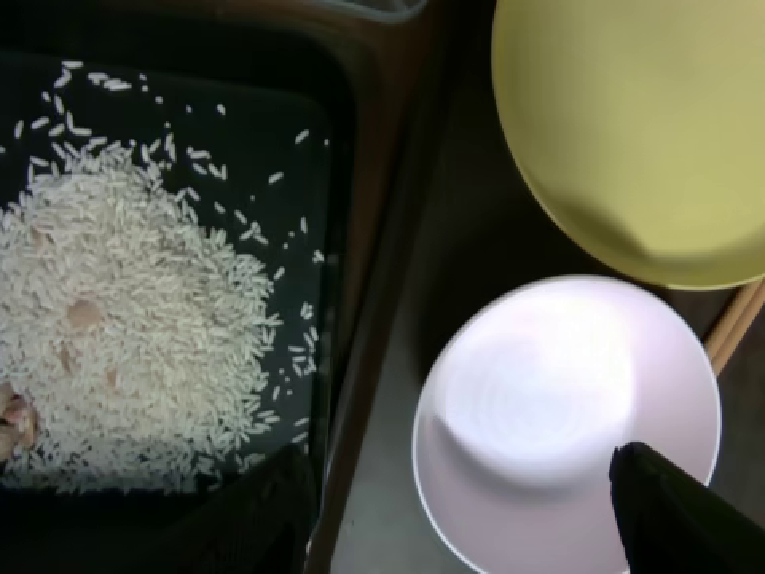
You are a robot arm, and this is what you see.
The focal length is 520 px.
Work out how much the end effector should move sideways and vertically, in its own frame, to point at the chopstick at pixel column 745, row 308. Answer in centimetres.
right by 14.0 centimetres, down by 4.7 centimetres
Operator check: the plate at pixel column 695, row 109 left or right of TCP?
right
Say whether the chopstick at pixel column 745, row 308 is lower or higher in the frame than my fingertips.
higher
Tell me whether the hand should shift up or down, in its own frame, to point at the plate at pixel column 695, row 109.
up
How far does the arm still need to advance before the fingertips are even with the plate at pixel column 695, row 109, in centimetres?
17.9 centimetres
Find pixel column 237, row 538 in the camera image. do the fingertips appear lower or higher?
higher
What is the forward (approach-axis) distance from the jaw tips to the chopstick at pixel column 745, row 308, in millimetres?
151 millimetres
